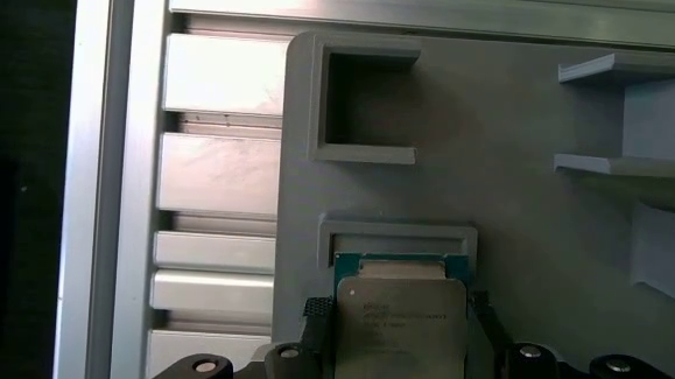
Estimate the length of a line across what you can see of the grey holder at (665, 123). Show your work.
True size ≈ 3.8 cm
Edge pixels: (631, 175), (636, 56)
Size in the image = √((636 − 631)² + (175 − 56)²) = 119 px
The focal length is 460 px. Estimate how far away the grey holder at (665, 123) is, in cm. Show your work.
Depth = focal length × true size ÷ size in the image = 460 × 3.8 ÷ 119 = 14.7 cm
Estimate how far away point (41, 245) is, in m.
1.012
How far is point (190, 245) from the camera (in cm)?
18.7
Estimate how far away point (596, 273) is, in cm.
18.4
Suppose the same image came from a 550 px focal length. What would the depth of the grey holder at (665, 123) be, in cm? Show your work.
Depth = focal length × true size ÷ size in the image = 550 × 3.8 ÷ 119 = 17.6 cm
